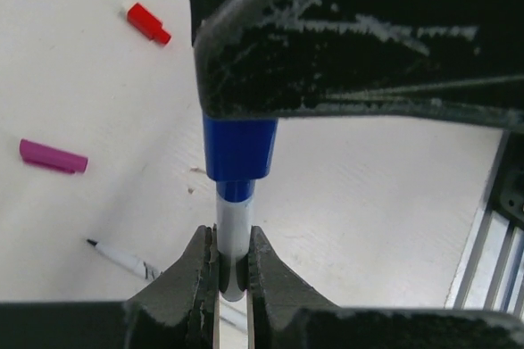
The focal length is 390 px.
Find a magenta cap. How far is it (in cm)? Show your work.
Position in the image: (38, 154)
Opposite edges: (19, 149), (85, 168)
Apparent size = sqrt((85 - 19)**2 + (168 - 149)**2) = 69 px
Actual size ~ 4.2 cm
Distance from the camera = focal length * actual size / apparent size = 390 * 4.2 / 69 = 23.7 cm
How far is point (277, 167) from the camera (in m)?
0.30
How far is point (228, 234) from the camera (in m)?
0.10
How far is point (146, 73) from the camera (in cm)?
28.6
